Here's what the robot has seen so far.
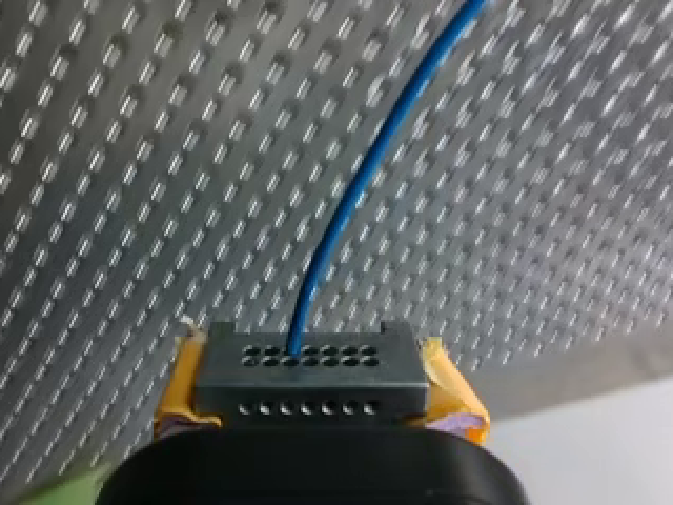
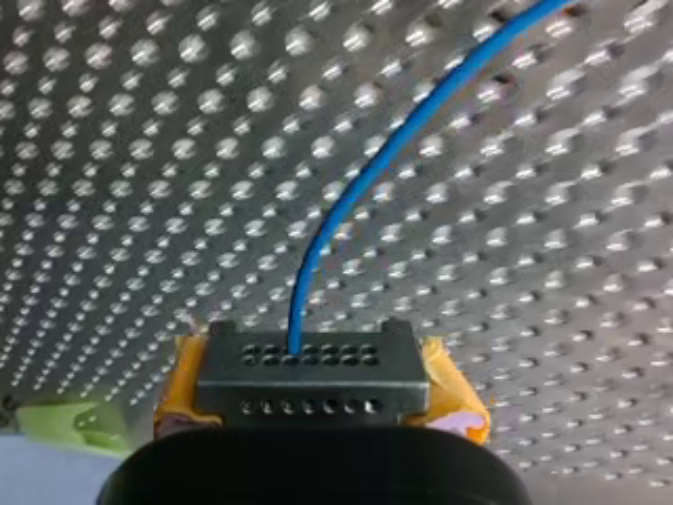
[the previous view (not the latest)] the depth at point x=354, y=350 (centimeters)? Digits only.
12.0
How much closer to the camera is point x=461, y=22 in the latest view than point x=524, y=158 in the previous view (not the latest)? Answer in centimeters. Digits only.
12.4
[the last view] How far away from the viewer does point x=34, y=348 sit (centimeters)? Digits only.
39.3
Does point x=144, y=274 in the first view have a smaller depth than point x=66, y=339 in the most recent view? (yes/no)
yes
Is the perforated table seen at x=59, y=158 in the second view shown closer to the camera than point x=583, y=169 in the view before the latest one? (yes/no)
yes
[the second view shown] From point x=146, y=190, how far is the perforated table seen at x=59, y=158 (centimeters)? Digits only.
4.1
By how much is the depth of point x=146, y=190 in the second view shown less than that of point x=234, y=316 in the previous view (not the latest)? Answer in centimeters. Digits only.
6.2
